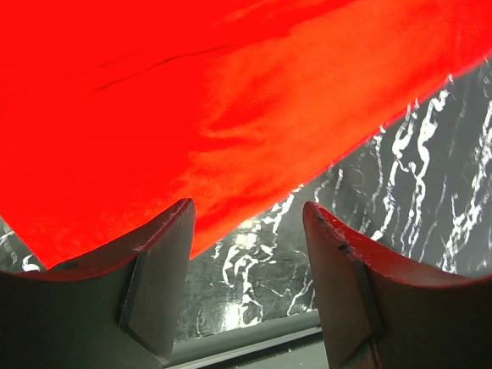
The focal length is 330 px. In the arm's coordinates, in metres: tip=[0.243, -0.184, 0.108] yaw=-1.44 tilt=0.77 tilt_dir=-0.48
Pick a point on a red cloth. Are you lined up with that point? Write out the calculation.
Red cloth: at (145, 85)
Where the gripper would land, going straight down: (182, 165)
Gap right in the picture ≈ -0.021 m
Gap up in the picture ≈ 0.053 m
Picture right, in the arm's axes = (cos(yaw), sin(yaw)) = (cos(-1.44), sin(-1.44)) = (0.130, -0.991)
Picture up, in the arm's axes = (-sin(yaw), cos(yaw)) = (0.991, 0.130)
Move = gap right × picture right + gap up × picture up = -0.021 × (0.130, -0.991) + 0.053 × (0.991, 0.130) = (0.050, 0.028) m
New position = tip + move = (0.243, -0.184) + (0.050, 0.028) = (0.293, -0.156) m
Distance to move = √(0.050² + 0.028²) = 0.057 m
Lined up (within 0.02 m)? 0.057 ≥ 0.02, so no
